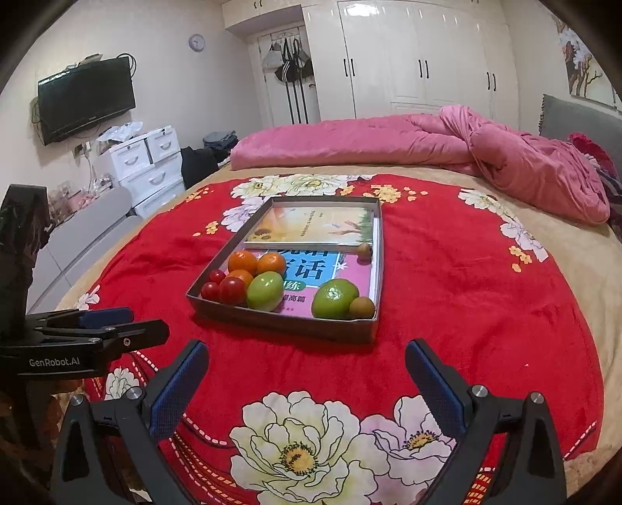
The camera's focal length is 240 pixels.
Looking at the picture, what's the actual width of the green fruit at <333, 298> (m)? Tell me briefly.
In reality, the green fruit at <333, 298> is 0.037m wide.
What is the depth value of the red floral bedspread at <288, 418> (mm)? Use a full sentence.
Measured from the camera, the red floral bedspread at <288, 418> is 178mm away.
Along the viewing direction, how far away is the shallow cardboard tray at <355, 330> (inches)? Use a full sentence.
The shallow cardboard tray at <355, 330> is at a depth of 8.6in.
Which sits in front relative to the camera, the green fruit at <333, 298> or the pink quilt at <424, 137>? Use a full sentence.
Looking at the green fruit at <333, 298> and the pink quilt at <424, 137>, what sits nearer the lens is the green fruit.
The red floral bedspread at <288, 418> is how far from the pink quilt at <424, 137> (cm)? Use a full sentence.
The Euclidean distance from the pink quilt at <424, 137> to the red floral bedspread at <288, 418> measures 86.5cm.
